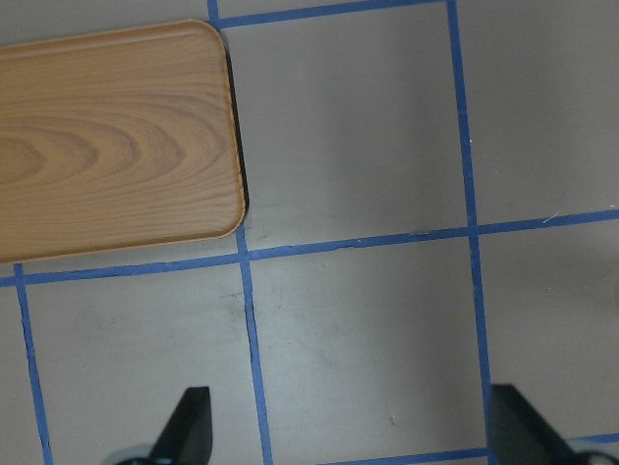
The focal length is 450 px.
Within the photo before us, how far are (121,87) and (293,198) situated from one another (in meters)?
0.21

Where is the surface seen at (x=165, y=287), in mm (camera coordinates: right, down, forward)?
(-153, 59, 486)

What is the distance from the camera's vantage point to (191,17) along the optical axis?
1.528ft

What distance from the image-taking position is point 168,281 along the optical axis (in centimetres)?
48.5

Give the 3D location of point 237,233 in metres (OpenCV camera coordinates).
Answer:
(-0.076, 0.001, 0.480)

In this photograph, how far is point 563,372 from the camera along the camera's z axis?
1.581 ft

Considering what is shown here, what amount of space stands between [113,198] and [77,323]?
0.14 m

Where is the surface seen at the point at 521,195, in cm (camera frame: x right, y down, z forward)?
(22.0, -3.9, 47.0)

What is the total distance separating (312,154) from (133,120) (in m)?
0.19

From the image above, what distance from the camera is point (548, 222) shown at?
1.545 ft

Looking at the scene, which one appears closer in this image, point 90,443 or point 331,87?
point 331,87

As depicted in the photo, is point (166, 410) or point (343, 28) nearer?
point (343, 28)

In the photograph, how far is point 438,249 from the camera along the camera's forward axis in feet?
1.56

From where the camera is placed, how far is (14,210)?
0.48 m

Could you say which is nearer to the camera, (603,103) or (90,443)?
(603,103)

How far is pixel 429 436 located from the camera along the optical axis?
1.609 ft

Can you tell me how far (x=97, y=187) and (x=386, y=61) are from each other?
1.074 ft

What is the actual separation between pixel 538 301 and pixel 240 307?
31.6 cm

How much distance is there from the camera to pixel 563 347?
480 millimetres

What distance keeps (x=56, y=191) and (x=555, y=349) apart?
0.55 meters

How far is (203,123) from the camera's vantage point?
47.0 centimetres
